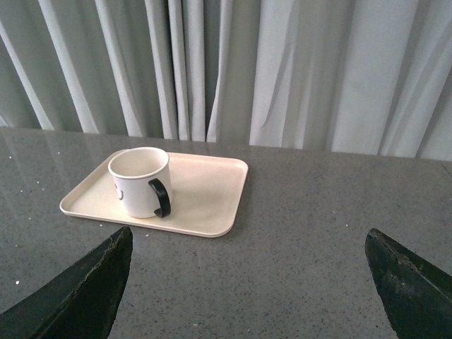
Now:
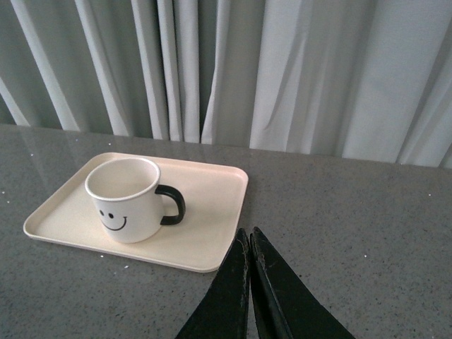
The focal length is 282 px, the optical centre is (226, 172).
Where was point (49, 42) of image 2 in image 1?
[76, 56]
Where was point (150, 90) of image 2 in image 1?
[162, 95]
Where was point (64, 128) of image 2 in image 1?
[85, 131]
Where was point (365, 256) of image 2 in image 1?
[346, 225]
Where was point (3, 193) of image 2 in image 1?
[37, 182]
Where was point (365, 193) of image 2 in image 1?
[349, 179]
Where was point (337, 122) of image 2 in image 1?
[325, 120]
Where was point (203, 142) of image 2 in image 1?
[208, 140]
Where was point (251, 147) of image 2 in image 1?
[250, 144]
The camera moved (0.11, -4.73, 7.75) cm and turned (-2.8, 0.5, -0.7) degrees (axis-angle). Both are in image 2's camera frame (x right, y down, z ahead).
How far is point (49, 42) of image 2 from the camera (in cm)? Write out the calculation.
In image 1: (76, 56)
Lens distortion: small
Corrected for the turn = (76, 56) rotated by (2.8, -0.5, 0.7) degrees = (71, 37)
Parallax in x = 71 − 49 = 22 px
Pixels from centre = 71 − 226 = -155 px
Depth = (focal length × move right − pixels from centre × move ahead) / parallax = (282 × 0.11 − (-155) × 7.75) / 22 = (31.02 − (-1201.25)) / 22 = 1232.27 / 22 = 56.0 cm
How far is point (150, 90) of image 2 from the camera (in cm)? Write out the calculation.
In image 1: (162, 95)
Lens distortion: small
Corrected for the turn = (162, 95) rotated by (2.8, -0.5, 0.7) degrees = (159, 79)
Parallax in y = 79 − 90 = -11 px
Pixels from centre = 79 − 172 = -93 px
Depth = (focal length × move down − pixels from centre × move ahead) / parallax = (282 × (-4.73) − (-93) × 7.75) / (-11) = (-1333.86 − (-720.75)) / (-11) = -613.11 / (-11) = 55.7 cm
